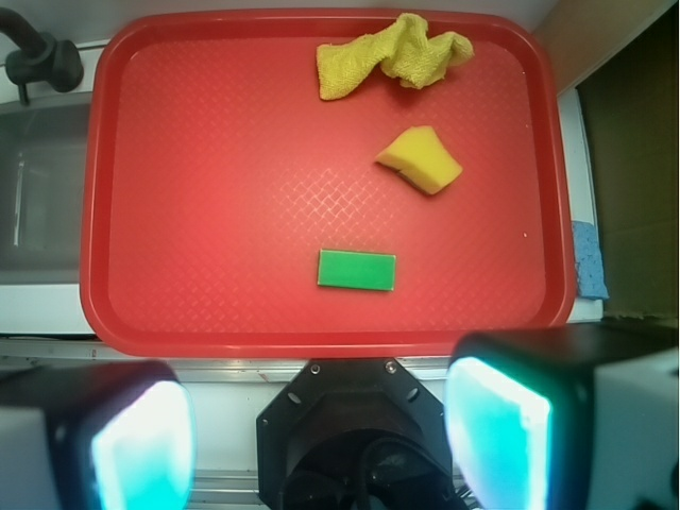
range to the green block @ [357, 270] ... 28 cm
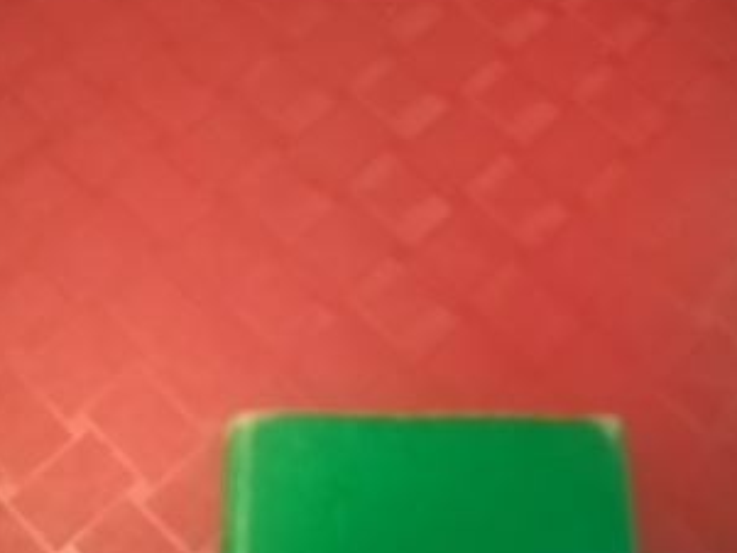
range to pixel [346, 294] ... 7 cm
